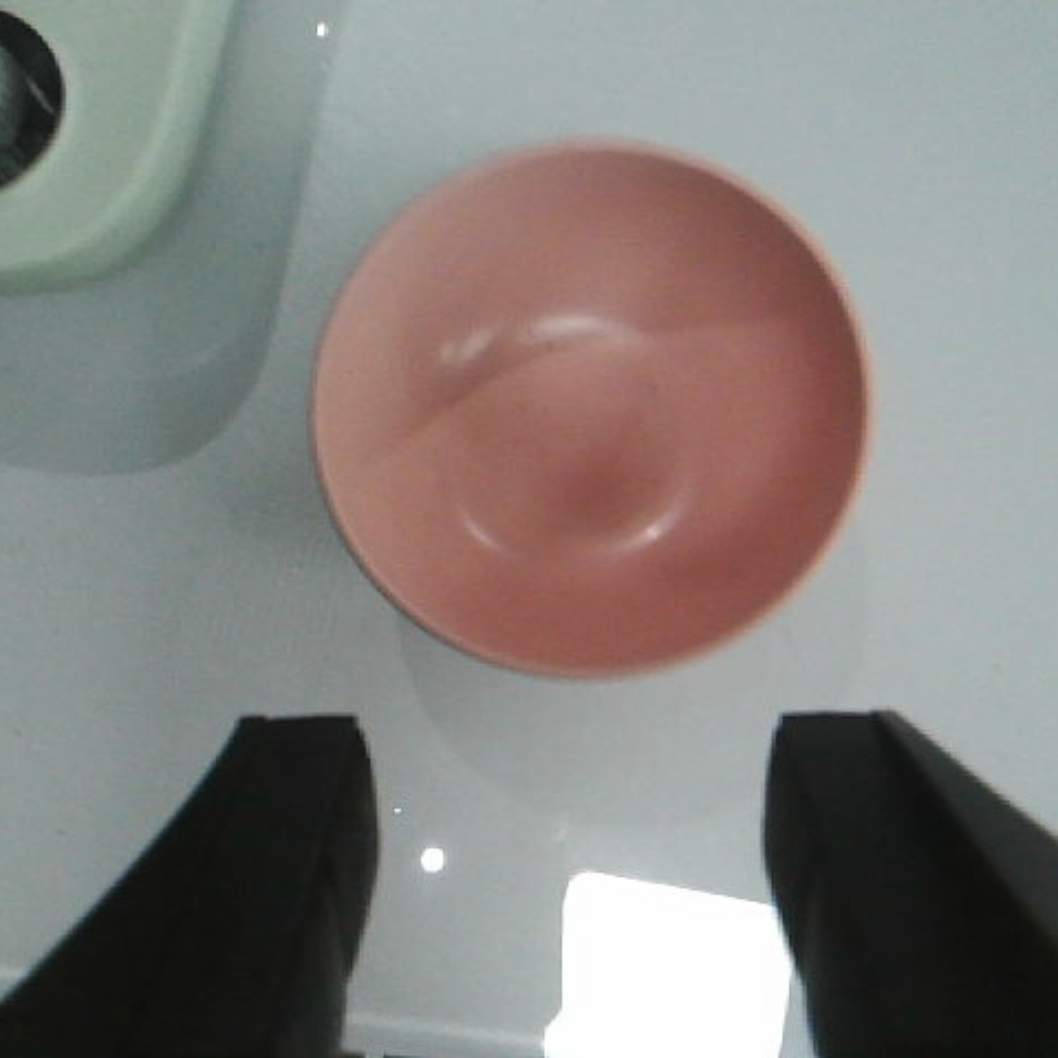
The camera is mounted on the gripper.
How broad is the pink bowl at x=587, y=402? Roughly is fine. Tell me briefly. About 0.13 meters across.
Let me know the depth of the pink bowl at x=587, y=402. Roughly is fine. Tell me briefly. Approximately 0.31 meters.
